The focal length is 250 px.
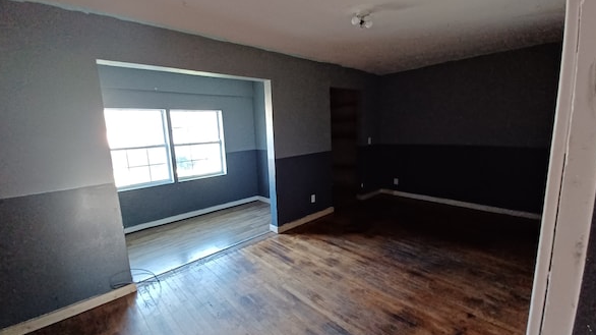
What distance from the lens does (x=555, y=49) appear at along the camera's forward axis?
126 inches

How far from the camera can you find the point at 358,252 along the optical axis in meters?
2.93

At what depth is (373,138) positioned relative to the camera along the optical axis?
5022mm

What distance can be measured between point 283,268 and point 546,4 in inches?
133

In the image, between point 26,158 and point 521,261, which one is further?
point 521,261

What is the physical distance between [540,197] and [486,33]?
2.43 meters

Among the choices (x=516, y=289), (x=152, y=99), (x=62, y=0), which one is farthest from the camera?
(x=152, y=99)

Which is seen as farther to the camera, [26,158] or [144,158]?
[144,158]

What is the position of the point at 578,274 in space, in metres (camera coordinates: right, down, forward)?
(0.44, 0.17, 0.39)

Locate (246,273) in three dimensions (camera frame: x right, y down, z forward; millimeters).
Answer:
(-525, 1081, 2608)

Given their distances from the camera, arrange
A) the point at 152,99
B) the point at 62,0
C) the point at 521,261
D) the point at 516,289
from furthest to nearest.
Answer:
1. the point at 152,99
2. the point at 521,261
3. the point at 516,289
4. the point at 62,0

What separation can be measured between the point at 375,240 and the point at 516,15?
2.73 m

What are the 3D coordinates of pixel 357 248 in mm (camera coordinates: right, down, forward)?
(709, 965, 3006)

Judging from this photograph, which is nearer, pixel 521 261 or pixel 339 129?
pixel 521 261

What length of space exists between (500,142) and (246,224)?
4100mm

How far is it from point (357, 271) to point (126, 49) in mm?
2952

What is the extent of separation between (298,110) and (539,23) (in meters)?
2.77

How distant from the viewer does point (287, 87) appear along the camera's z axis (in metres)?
3.39

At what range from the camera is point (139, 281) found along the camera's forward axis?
2548 millimetres

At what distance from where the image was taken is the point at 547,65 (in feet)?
10.8

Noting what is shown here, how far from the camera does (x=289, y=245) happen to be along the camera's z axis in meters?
3.16

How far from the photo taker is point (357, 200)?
4850mm

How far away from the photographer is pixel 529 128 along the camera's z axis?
11.6 ft
